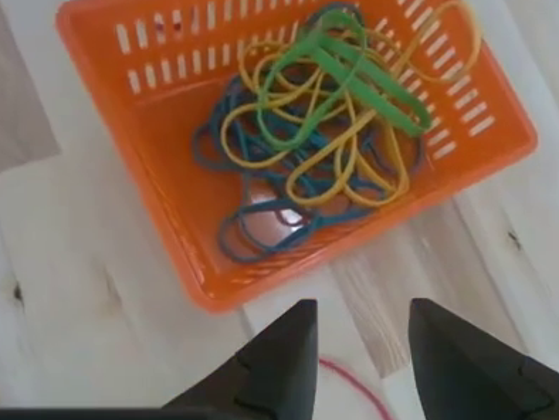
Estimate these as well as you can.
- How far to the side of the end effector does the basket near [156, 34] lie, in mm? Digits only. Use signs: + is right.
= -76
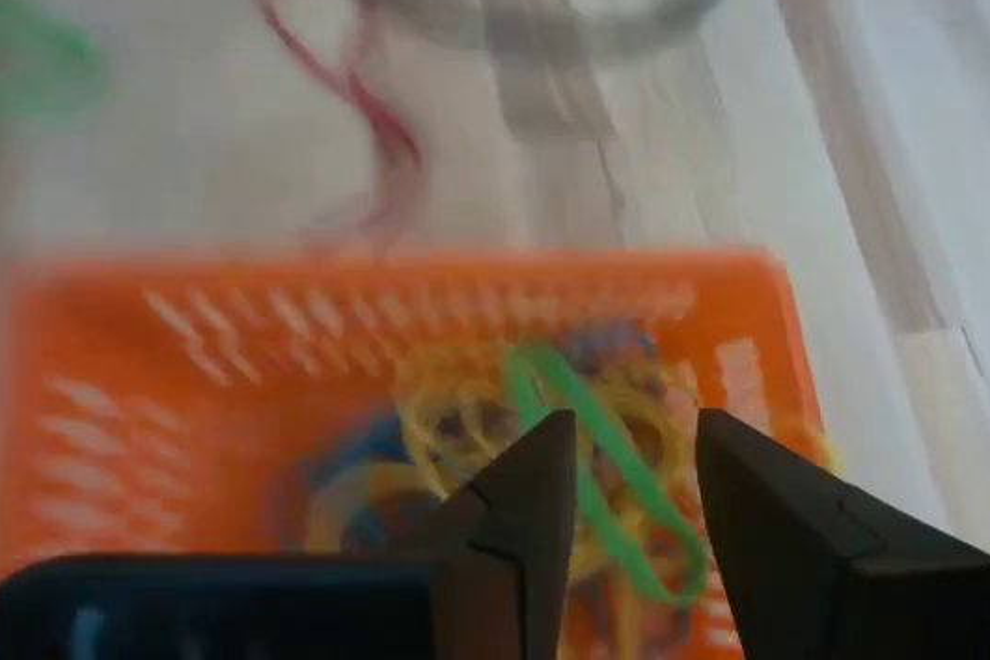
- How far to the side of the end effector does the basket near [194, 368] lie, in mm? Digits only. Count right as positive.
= -103
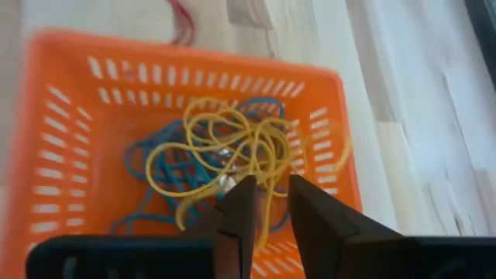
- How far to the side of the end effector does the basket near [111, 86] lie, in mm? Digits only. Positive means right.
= -85
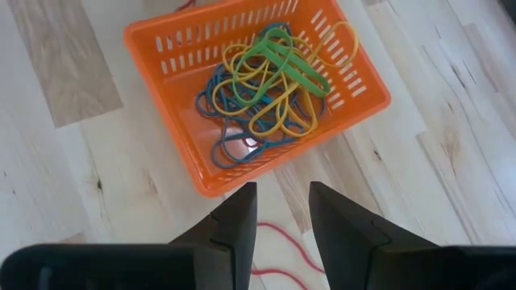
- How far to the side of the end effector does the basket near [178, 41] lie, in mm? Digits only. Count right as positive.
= -68
